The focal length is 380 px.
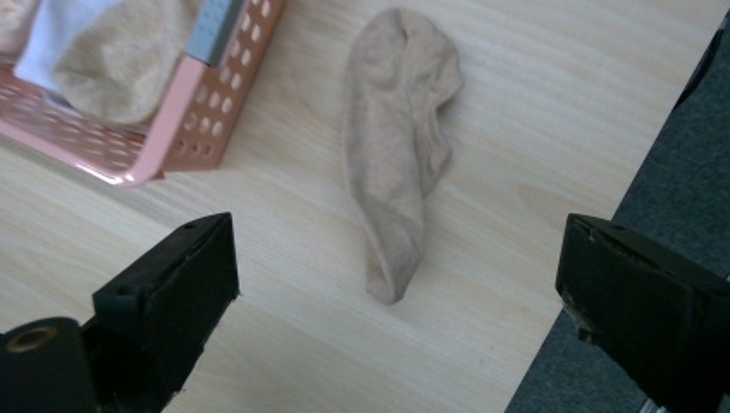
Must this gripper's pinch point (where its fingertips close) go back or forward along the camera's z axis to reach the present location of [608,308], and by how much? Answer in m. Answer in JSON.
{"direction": "back", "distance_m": 0.036}

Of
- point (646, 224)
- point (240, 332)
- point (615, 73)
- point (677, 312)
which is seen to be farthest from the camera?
point (646, 224)

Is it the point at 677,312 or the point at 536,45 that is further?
the point at 536,45

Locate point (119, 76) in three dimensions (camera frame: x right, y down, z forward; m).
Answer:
(-0.146, -0.078, 0.222)

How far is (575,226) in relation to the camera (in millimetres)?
88

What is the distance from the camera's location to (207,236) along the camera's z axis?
0.082 meters

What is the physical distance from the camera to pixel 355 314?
0.244 metres

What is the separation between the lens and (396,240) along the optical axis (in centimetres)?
23.0

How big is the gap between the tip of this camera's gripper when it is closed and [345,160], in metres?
0.128

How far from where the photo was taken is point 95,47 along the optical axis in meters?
0.220

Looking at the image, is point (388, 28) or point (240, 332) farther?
point (240, 332)

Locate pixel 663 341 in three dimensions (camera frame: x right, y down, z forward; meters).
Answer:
(0.051, 0.023, 0.063)

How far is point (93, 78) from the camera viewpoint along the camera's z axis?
214 millimetres

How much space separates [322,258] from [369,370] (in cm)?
8.0

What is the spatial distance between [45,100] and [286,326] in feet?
0.678

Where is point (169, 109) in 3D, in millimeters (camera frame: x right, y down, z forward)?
(-84, -42, 161)

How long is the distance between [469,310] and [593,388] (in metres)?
0.872

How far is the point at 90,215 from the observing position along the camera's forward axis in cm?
25.9

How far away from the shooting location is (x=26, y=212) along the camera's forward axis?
26.4cm

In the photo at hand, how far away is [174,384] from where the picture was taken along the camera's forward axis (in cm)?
6.7

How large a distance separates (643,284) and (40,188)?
34.1cm

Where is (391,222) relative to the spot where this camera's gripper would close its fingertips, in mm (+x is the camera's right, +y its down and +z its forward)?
(8, 4, 120)

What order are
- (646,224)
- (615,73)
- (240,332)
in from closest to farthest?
(615,73) < (240,332) < (646,224)

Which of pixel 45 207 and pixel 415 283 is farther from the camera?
pixel 45 207

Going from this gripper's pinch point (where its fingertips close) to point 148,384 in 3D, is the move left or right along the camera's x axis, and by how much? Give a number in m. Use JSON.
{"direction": "left", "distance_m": 0.045}

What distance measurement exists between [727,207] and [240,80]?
1.043 metres

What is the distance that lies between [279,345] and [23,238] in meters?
0.200
